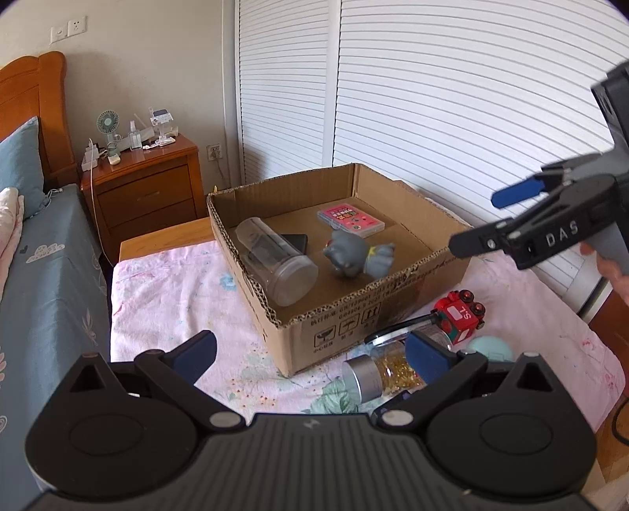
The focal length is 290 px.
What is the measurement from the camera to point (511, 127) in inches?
16.16

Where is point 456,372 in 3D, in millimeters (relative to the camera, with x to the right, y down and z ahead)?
(45, 33, 77)

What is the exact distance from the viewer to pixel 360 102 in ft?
2.256

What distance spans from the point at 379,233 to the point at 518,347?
0.234m

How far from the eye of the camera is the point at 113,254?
0.984 meters

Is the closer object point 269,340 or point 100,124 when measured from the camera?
point 269,340

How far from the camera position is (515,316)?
0.296m

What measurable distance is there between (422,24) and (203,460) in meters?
0.732

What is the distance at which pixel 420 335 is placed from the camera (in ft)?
0.412

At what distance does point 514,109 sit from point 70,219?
1.130 meters

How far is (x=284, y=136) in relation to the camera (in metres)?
1.087

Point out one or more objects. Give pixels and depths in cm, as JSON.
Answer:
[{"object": "red toy train", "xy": [460, 315], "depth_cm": 27.0}, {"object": "flowered pink cloth", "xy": [169, 299], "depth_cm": 31.5}, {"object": "metal cap", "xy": [374, 375], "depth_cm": 20.9}]

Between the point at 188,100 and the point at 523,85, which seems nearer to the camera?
the point at 523,85

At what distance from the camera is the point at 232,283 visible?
34.1 centimetres

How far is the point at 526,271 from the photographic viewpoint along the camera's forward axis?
35.4 cm

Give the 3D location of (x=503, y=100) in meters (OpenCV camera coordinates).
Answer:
(0.364, -0.310, 0.398)

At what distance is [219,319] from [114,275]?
0.189 meters

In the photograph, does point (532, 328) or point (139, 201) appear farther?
point (139, 201)
